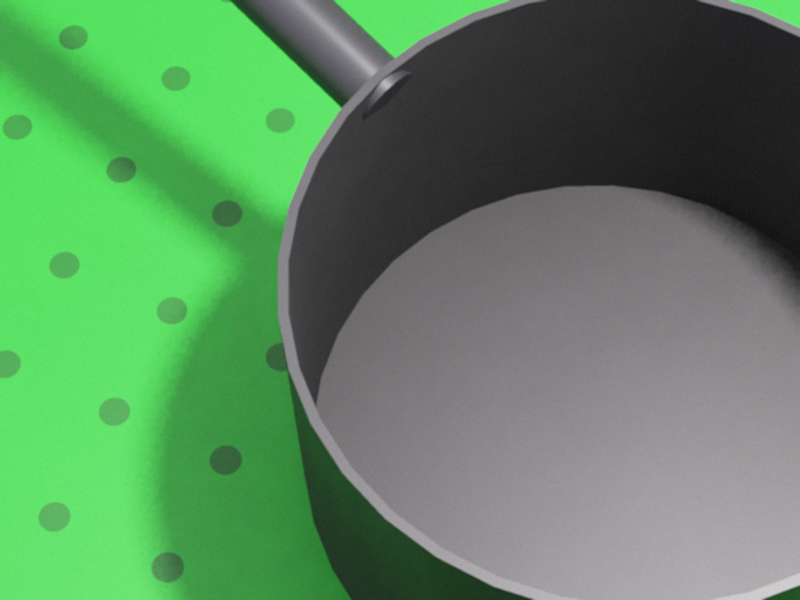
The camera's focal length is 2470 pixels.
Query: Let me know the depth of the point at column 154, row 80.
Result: 0.862 m
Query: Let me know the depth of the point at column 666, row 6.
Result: 0.744 m
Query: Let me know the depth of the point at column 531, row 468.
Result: 0.790 m
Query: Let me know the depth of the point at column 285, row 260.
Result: 0.699 m
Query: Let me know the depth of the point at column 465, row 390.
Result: 0.803 m
